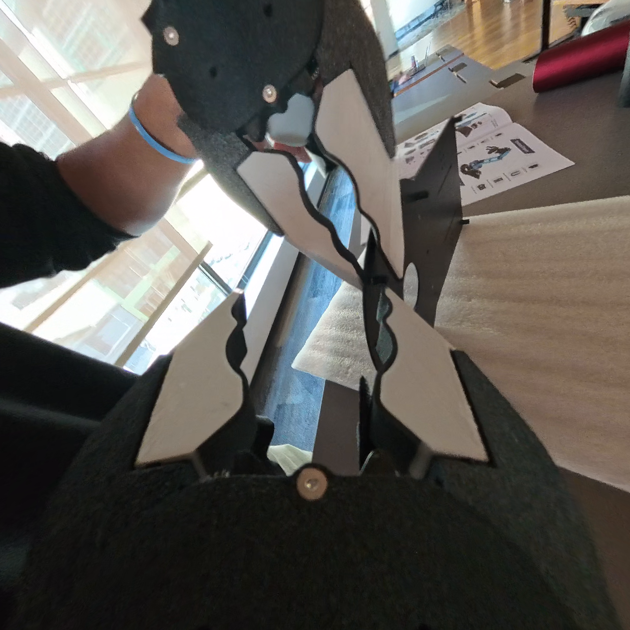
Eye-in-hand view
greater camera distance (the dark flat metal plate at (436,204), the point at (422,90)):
the point at (422,90)
